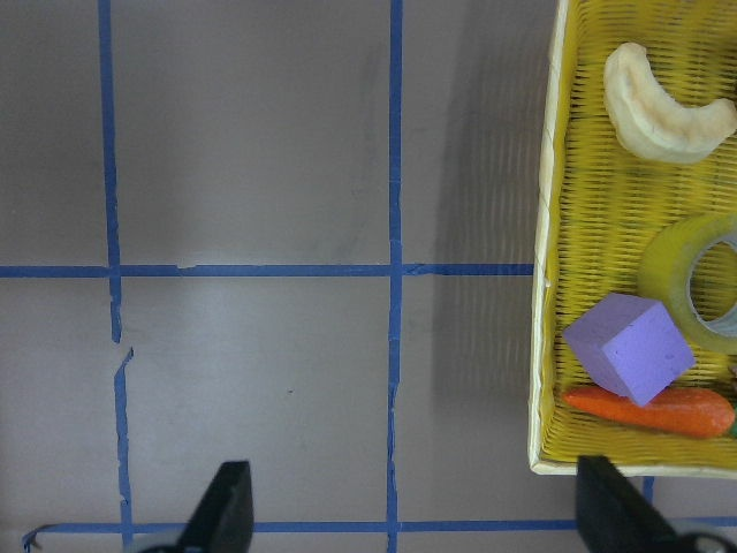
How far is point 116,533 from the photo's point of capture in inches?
19.44

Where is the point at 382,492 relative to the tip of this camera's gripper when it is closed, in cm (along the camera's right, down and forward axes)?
(0.0, 13.9, 33.1)

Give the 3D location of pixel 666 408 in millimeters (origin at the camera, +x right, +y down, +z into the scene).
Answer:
(245, 107, 441)

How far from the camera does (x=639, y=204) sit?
459mm

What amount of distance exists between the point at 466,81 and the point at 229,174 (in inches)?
8.49

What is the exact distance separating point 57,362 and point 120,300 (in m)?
0.082

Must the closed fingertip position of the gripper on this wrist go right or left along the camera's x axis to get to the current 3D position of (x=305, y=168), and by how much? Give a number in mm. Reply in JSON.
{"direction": "left", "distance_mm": 67}

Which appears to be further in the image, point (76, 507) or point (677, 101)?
point (76, 507)

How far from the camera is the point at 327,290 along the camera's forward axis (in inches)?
18.47

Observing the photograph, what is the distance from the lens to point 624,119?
41.4 cm

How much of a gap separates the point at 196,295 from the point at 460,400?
252 mm

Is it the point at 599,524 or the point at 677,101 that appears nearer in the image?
the point at 599,524

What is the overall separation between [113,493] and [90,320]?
0.162 metres

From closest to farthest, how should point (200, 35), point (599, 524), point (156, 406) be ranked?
point (599, 524) < point (200, 35) < point (156, 406)

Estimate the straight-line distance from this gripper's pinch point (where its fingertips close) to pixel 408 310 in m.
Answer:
0.314

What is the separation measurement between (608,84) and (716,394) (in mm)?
276

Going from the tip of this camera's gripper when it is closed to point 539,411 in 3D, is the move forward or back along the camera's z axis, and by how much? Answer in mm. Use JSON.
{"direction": "forward", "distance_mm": 246}

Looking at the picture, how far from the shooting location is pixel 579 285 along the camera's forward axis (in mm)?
461

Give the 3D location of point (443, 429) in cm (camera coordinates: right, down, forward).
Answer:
(6.7, 13.7, 48.5)

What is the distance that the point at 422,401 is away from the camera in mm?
482

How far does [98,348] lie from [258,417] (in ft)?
0.505

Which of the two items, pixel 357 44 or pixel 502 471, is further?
pixel 502 471

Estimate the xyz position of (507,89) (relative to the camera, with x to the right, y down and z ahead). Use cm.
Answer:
(11.6, -16.0, 45.1)

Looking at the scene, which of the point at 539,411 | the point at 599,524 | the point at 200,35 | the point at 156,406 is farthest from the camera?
the point at 156,406

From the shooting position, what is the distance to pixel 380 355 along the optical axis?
477 millimetres

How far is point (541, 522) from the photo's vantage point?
497 millimetres

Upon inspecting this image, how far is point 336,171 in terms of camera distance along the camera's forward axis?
45.7 cm
